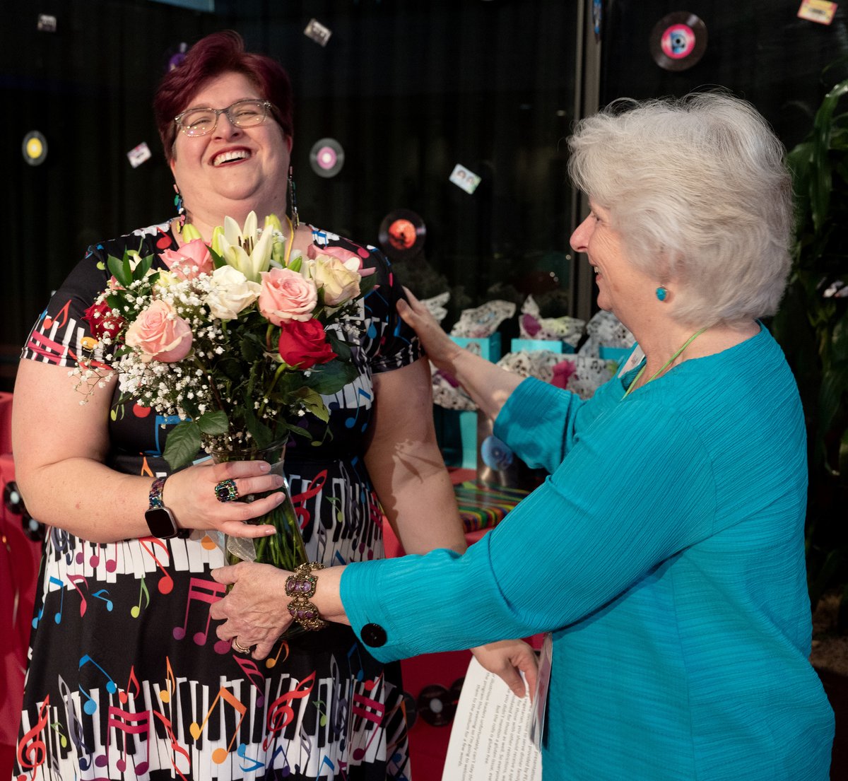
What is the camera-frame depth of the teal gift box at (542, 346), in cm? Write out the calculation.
Edge pixels: (510, 345), (571, 346)
Real size parallel to the image plane ≈ 21.6 cm
Size in pixels = √((571 - 510)² + (346 - 345)²) = 61 px
Focal length ≈ 890 px
Distance = focal length · real size / size in pixels = 890 · 21.6 / 61 = 315.1 cm
